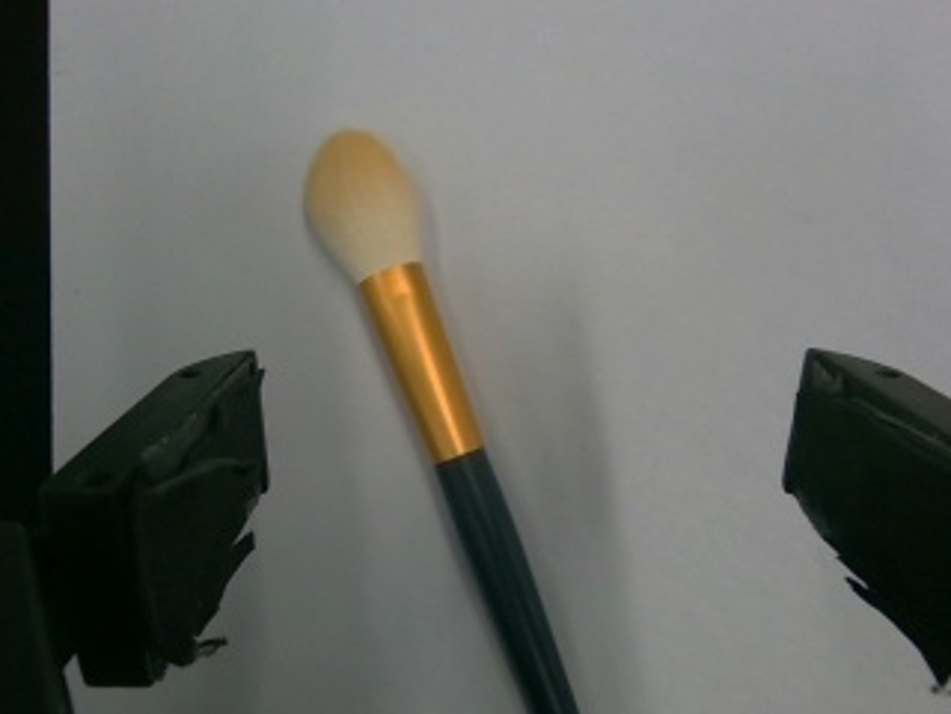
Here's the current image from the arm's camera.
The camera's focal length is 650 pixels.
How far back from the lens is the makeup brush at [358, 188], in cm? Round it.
16 centimeters.
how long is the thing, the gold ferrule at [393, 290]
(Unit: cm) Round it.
5 centimeters.
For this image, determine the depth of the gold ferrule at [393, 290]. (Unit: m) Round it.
0.15 meters.
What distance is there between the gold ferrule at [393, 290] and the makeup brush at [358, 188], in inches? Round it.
1 inch.
